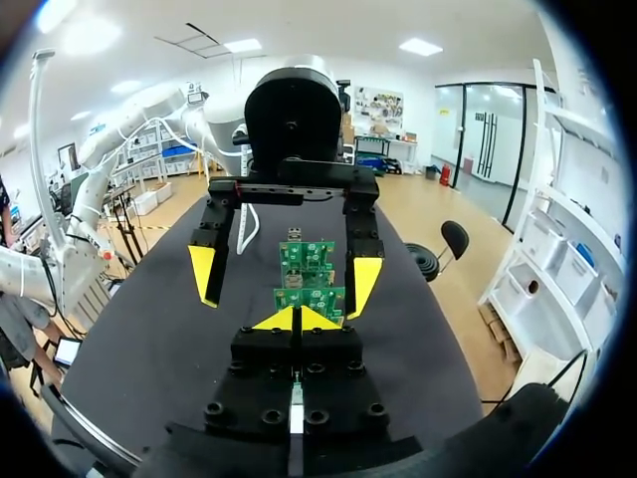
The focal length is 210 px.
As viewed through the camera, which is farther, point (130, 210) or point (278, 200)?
point (130, 210)

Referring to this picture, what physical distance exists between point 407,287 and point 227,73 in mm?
4799

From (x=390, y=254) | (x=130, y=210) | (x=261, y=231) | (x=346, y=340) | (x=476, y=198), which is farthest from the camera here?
(x=476, y=198)

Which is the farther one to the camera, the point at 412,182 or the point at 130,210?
the point at 412,182

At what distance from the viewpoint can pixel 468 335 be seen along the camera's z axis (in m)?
0.947

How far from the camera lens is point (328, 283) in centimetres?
27.6

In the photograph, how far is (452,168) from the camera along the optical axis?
358.8 centimetres

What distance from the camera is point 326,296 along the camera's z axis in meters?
0.188

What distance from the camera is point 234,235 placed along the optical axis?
1.764ft

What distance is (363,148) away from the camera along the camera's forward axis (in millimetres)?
3945

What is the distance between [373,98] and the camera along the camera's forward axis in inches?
139.11

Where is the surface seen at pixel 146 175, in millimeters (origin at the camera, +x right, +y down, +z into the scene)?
(-3871, -1399, 3899)

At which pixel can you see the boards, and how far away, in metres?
(309,298), 0.188 metres

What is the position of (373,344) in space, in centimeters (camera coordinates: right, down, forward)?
(10.0, 16.4, 27.0)

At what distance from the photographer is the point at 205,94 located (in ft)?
10.918

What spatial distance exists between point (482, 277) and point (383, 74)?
13.624 feet

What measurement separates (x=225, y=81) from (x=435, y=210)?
4544 millimetres

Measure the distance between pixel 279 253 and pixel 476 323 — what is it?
4.832 feet
